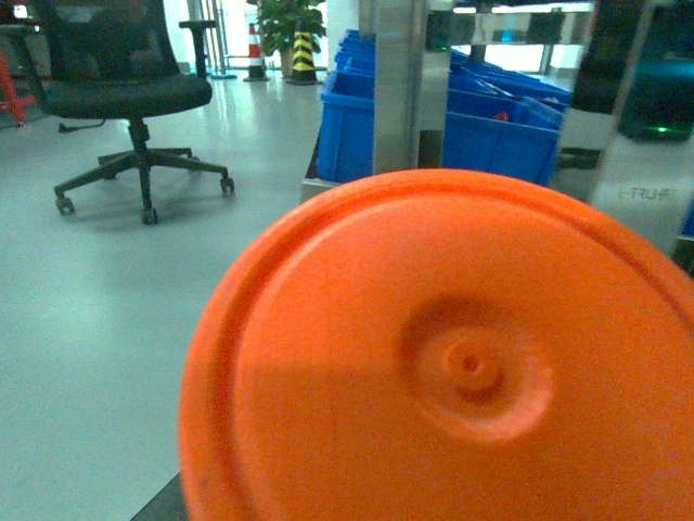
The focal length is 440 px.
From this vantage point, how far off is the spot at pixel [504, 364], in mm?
roughly 82 mm
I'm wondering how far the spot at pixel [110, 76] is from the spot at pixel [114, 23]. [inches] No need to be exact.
roughly 7 in
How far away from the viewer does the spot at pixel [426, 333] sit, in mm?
roughly 84 mm
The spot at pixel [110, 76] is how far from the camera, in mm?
roughly 1678 mm
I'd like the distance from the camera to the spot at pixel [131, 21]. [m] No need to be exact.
roughly 1.65 m
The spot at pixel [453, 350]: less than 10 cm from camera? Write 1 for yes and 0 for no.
1
